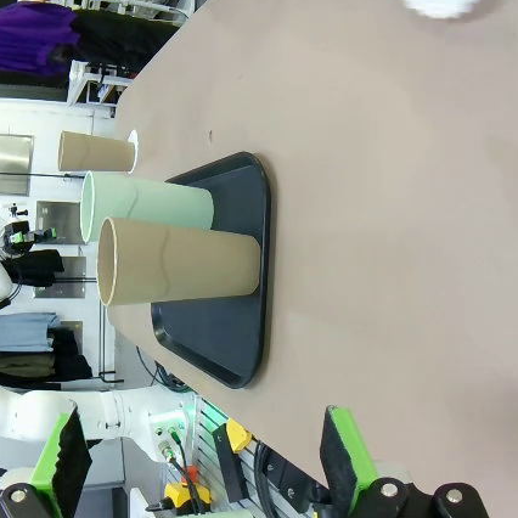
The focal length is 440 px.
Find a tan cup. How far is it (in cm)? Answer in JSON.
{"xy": [150, 262], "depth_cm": 39.2}
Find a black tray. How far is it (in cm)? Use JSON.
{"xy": [214, 333], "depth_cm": 55.3}
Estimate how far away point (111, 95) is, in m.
3.433
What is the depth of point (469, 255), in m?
0.237
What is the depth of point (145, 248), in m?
0.390
